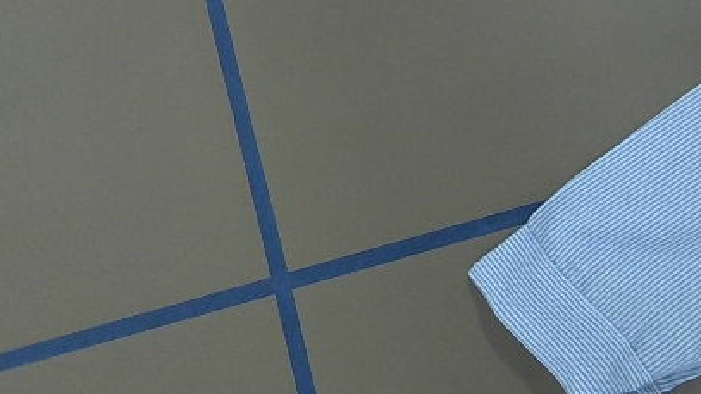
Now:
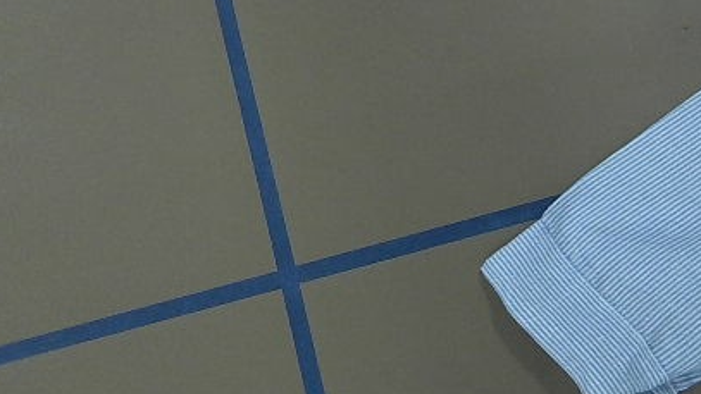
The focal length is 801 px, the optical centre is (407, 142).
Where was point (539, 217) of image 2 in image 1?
[525, 222]
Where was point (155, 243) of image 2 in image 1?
[151, 251]
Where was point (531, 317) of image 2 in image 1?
[517, 320]
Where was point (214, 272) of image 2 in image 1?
[208, 279]
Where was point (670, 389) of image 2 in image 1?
[655, 390]
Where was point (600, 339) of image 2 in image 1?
[584, 341]
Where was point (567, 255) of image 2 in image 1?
[552, 259]
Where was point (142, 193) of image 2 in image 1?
[138, 202]
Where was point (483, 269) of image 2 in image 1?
[470, 273]
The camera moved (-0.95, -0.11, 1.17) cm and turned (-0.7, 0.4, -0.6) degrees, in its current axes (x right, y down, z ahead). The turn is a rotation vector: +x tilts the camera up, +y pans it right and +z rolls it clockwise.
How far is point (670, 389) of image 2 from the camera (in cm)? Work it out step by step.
Match in image 1: (655, 390)
Lens distortion: small
Without the rotation = (655, 390) rotated by (0.7, -0.4, 0.6) degrees = (645, 381)
Parallax in x = 645 - 670 = -25 px
Pixels from centre = 645 - 407 = 238 px
Depth = (focal length * move right - pixels from centre * move ahead) / parallax = (801 * (-0.95) - 238 * 1.17) / (-25) = (-760.95 - 278.46) / (-25) = -1039.41 / (-25) = 41.6 cm
